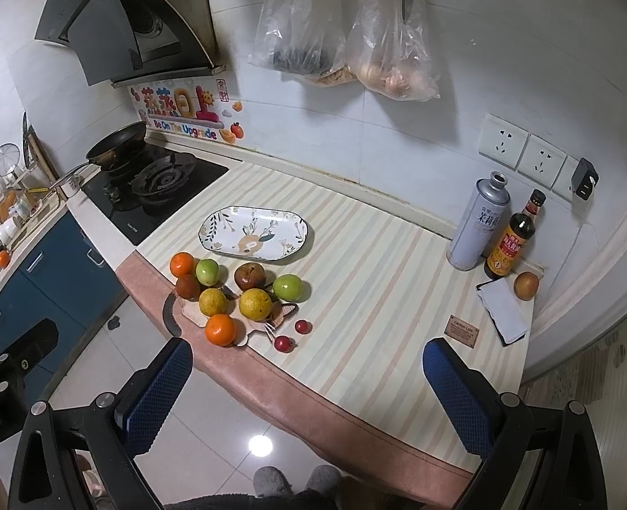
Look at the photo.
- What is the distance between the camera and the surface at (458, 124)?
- approximately 453mm
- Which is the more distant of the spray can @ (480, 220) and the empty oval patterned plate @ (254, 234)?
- the empty oval patterned plate
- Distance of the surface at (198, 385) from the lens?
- approximately 1156mm
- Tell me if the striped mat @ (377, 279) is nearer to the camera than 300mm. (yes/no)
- no
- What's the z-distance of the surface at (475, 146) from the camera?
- approximately 462mm
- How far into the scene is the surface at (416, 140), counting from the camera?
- approximately 539mm
